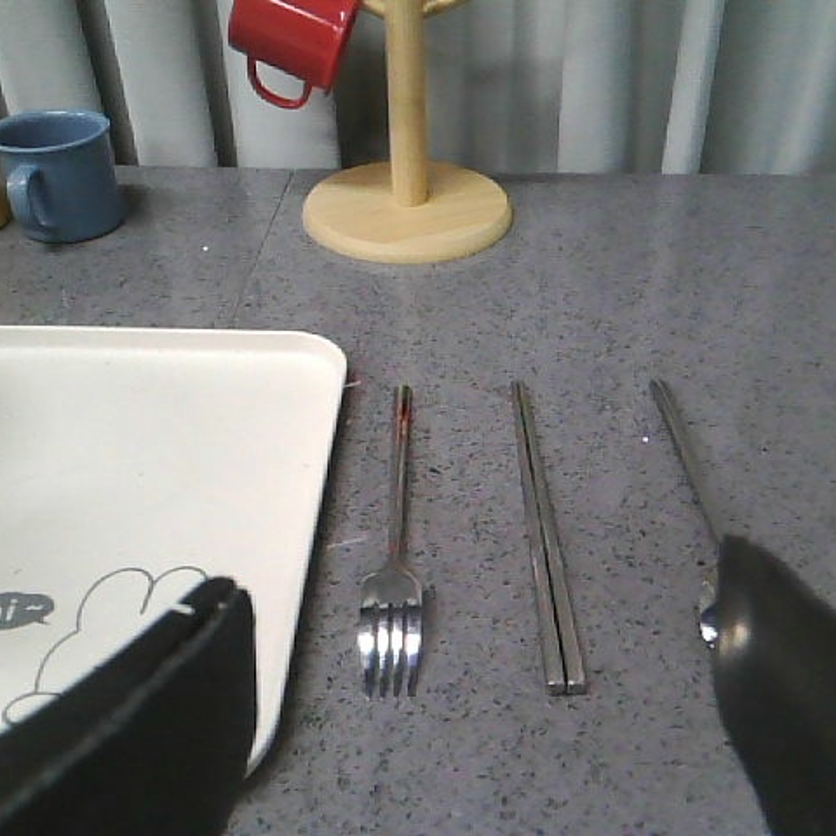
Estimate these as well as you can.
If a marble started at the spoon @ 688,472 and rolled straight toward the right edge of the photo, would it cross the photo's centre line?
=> no
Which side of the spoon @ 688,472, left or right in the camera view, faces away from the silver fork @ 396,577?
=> right
